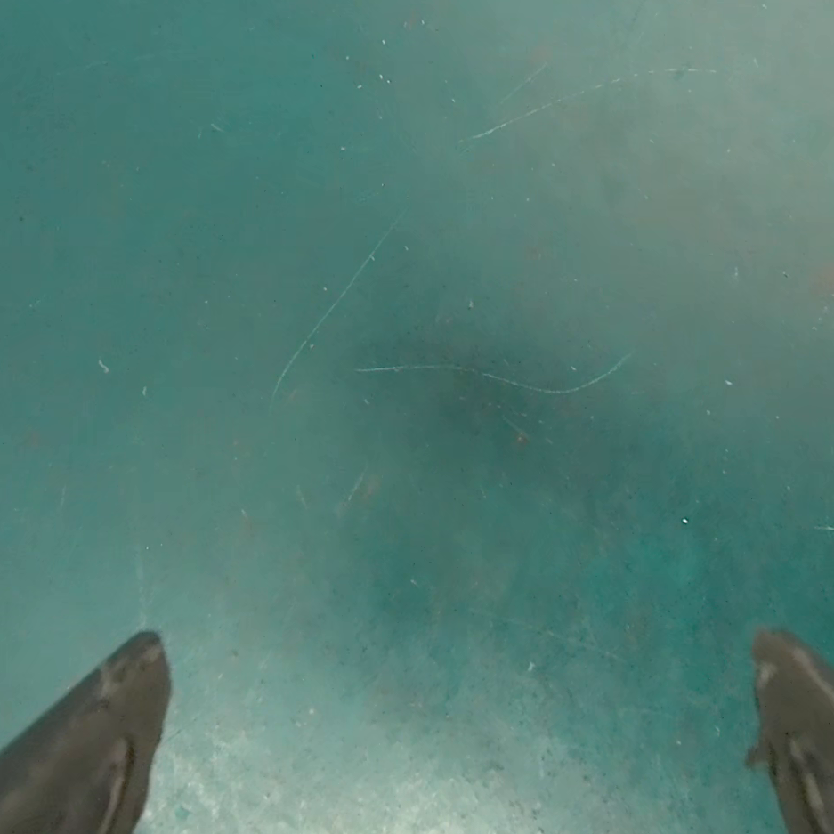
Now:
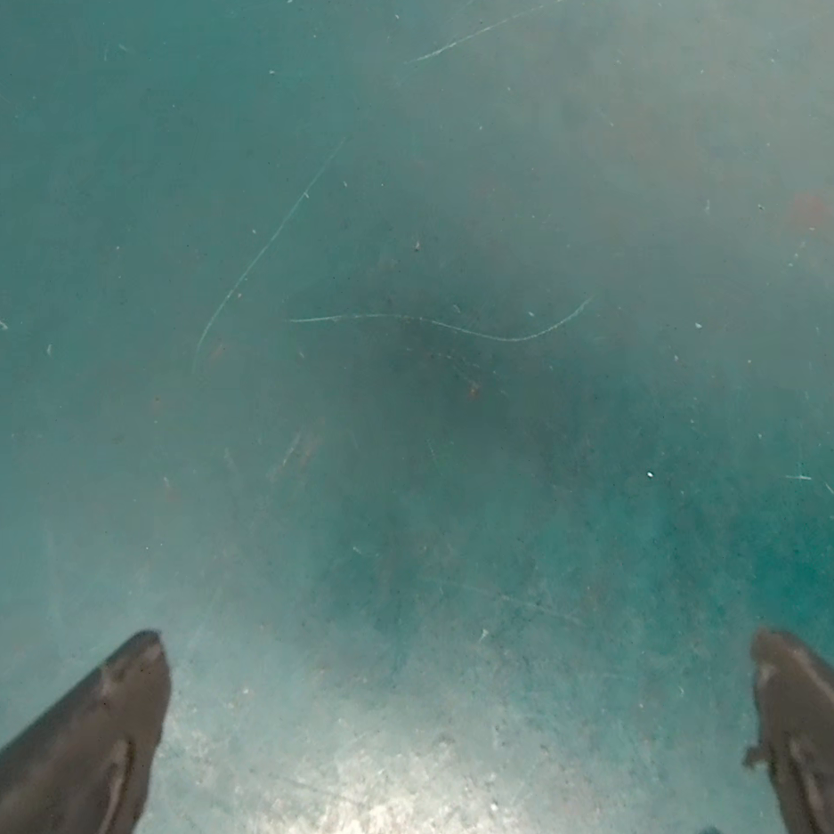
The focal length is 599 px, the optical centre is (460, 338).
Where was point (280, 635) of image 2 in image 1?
[343, 661]
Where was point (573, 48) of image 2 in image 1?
[611, 129]
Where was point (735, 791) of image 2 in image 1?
[770, 831]
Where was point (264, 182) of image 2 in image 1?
[335, 246]
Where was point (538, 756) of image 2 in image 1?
[581, 787]
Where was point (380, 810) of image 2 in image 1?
[433, 832]
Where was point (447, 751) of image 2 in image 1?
[496, 778]
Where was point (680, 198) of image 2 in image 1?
[710, 264]
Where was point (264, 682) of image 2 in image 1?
[328, 704]
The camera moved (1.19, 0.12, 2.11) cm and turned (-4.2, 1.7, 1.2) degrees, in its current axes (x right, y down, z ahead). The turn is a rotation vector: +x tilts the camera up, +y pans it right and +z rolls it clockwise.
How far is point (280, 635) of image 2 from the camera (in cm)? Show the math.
Same point in image 1: (343, 661)
Lens distortion: small, but non-square pixels can throw off triangulation
Estimated depth ~ 18.2 cm
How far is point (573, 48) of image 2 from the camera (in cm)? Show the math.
Same point in image 1: (611, 129)
Lens distortion: small, but non-square pixels can throw off triangulation
Estimated depth ~ 24.4 cm
